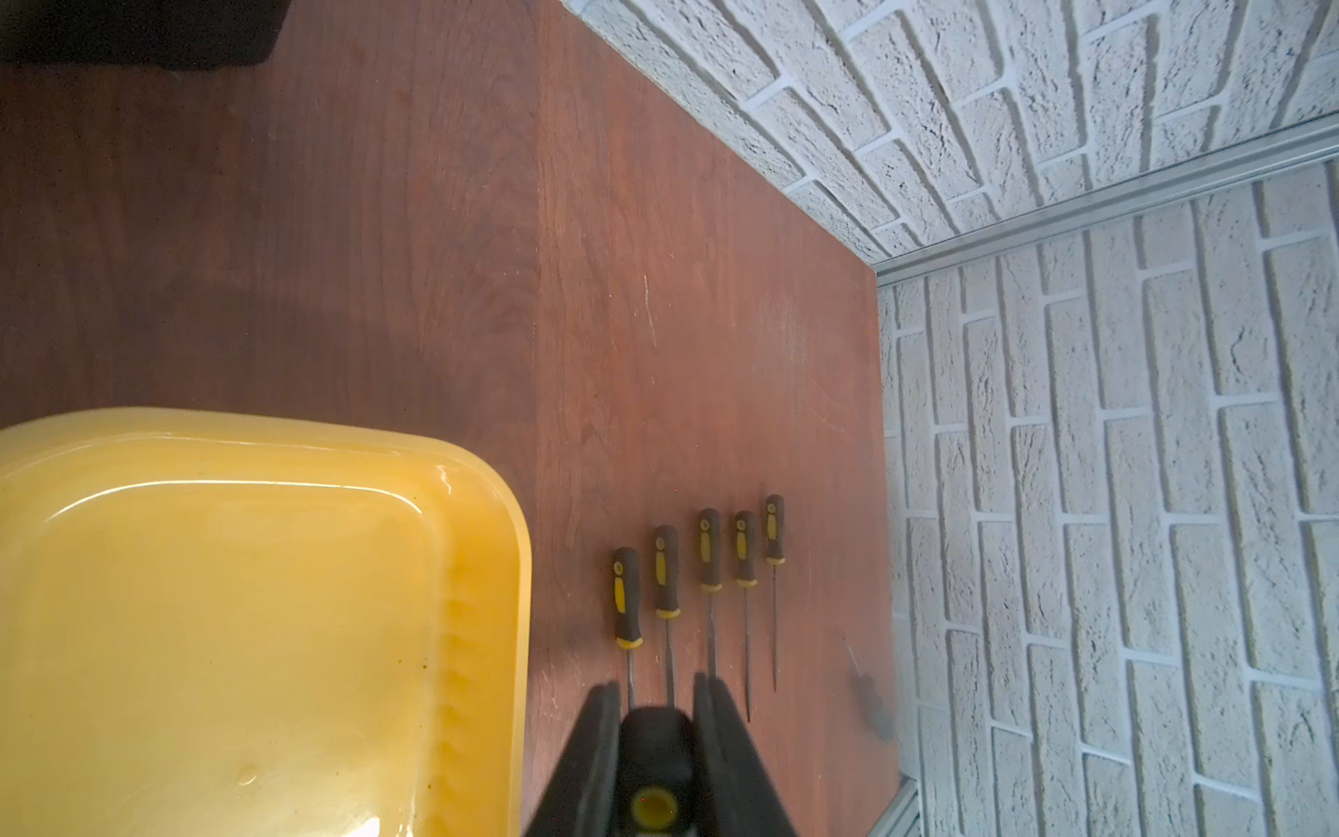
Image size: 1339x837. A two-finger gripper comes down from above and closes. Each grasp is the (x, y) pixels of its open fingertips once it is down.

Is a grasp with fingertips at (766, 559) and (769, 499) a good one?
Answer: No

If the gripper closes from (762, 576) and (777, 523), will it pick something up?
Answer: No

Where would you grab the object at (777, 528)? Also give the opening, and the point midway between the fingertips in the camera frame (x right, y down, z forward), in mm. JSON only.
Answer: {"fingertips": [[750, 512], [786, 558]], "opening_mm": 77, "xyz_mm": [104, 98, 450]}

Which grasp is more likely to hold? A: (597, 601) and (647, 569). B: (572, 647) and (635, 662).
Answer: A

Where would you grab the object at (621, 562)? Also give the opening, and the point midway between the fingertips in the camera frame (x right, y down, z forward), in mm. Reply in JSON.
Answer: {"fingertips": [[603, 603], [644, 589]], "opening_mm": 37, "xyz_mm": [-25, 108, 321]}

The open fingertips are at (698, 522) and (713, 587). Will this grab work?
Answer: No

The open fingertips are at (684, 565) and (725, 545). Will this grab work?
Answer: Yes

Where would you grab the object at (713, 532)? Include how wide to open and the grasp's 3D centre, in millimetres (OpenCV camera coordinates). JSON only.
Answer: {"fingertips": [[684, 561], [724, 544]], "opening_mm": 52, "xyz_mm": [37, 96, 384]}

